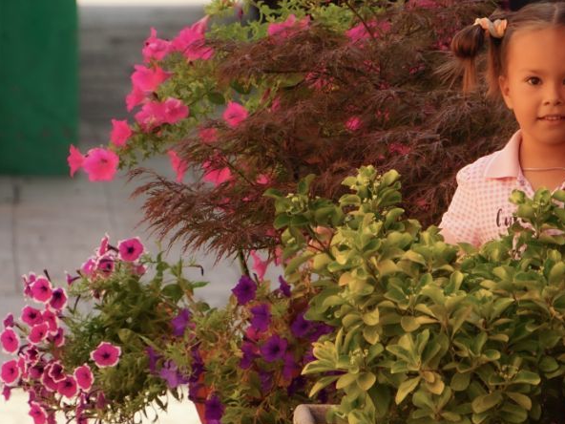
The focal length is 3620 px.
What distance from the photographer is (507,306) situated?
5925 millimetres

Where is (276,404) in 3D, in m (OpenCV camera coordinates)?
(-0.01, 0.46, 8.72)

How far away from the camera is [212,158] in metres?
8.96

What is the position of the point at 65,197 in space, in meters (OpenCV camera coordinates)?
(-1.31, -0.09, 21.90)

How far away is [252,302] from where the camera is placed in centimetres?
888

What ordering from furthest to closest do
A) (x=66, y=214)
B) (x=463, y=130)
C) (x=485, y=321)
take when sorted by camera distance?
(x=66, y=214) → (x=463, y=130) → (x=485, y=321)

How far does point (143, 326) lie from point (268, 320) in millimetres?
893

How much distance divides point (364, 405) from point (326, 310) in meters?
0.94

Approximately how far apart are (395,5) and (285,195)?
1.06 m

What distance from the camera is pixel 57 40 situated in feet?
76.6

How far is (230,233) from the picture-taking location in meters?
8.71

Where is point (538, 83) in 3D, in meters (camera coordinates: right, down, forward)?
(0.54, -0.27, 7.56)

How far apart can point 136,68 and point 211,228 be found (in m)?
1.00

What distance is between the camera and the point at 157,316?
31.4 ft

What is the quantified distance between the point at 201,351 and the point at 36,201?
501 inches

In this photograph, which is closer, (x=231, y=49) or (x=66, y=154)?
(x=231, y=49)

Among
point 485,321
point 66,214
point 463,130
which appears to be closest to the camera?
point 485,321

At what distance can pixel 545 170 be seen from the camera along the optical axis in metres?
7.70

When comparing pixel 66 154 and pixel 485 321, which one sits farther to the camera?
pixel 66 154

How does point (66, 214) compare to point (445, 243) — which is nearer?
point (445, 243)

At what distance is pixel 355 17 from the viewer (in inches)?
363

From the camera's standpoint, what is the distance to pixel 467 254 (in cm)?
656

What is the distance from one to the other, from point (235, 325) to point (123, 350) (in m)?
0.47
